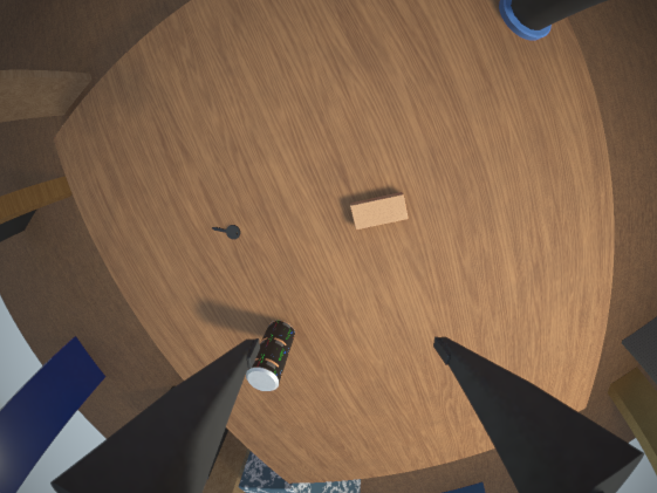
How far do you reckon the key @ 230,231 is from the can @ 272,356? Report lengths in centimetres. 21.3cm.
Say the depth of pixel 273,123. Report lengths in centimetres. 39.5cm.
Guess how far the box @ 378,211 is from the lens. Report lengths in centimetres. 40.5cm.
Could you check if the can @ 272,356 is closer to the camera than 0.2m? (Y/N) N.
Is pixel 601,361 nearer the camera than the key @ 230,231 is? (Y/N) N.
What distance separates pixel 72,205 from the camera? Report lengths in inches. 52.4in.
